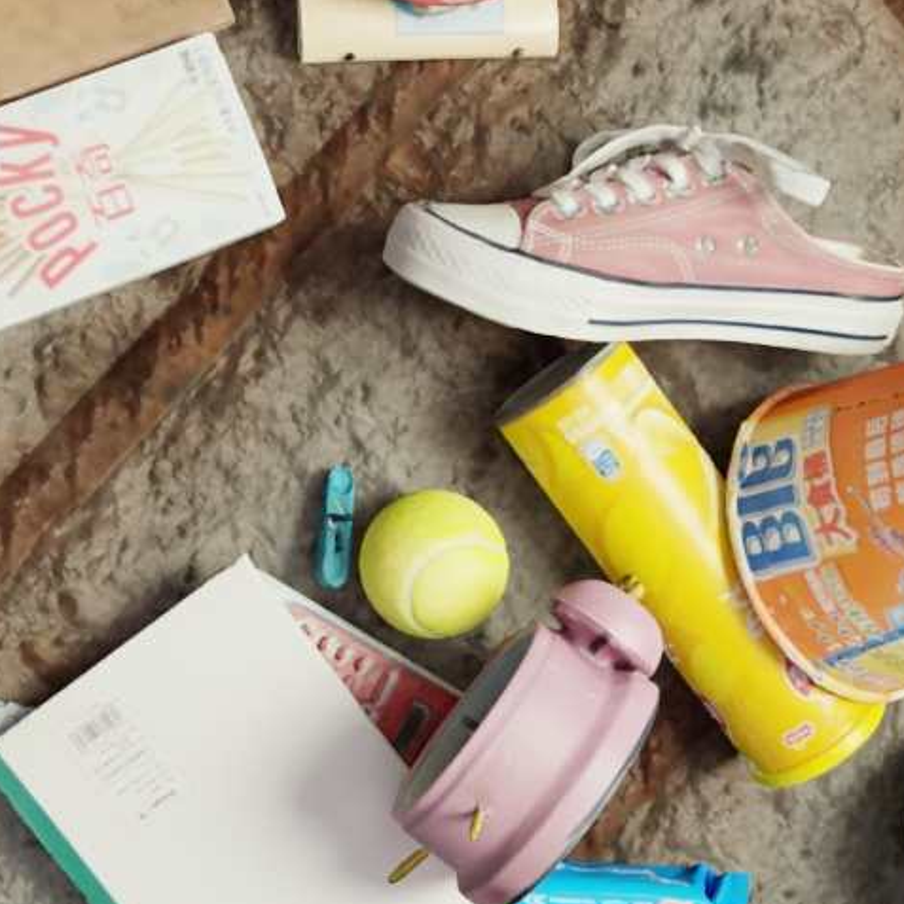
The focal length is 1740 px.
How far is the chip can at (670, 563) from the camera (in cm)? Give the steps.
Edges: (549, 366), (833, 768)
Real span across the view ≈ 22.1 cm
Span in the image = √((833 - 549)² + (768 - 366)²) = 492 px
Distance from the camera = focal length × real span / span in the image = 1740 × 22.1 / 492 = 78.2 cm
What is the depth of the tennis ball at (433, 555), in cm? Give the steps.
Edges: (357, 564), (509, 564)
Real span across the view ≈ 6.7 cm
Span in the image = 509 - 357 = 152 px
Distance from the camera = focal length × real span / span in the image = 1740 × 6.7 / 152 = 76.7 cm
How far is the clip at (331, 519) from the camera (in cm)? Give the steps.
Edges: (340, 465), (330, 589)
Real span across the view ≈ 5.6 cm
Span in the image = √((340 - 330)² + (589 - 465)²) = 124 px
Distance from the camera = focal length × real span / span in the image = 1740 × 5.6 / 124 = 78.6 cm
